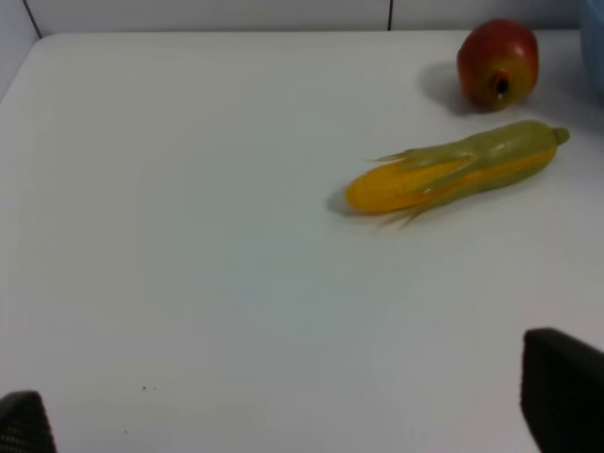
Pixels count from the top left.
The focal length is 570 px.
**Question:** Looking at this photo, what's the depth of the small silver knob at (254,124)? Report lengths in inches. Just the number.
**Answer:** Not found.

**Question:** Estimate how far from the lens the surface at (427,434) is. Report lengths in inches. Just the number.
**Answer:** 12.9

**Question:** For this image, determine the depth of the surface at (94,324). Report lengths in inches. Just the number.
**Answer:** 15.0

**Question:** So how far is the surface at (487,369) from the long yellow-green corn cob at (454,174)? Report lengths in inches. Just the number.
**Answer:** 5.6

